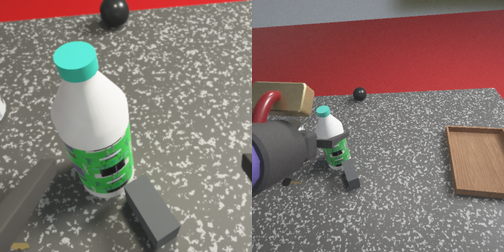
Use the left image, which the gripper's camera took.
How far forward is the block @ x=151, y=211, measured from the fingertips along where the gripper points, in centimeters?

About 13.0cm.

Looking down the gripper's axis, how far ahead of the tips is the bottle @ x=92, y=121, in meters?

About 0.101m.

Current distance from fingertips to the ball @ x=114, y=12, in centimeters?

About 43.7cm.

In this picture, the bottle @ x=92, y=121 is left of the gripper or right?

Left.

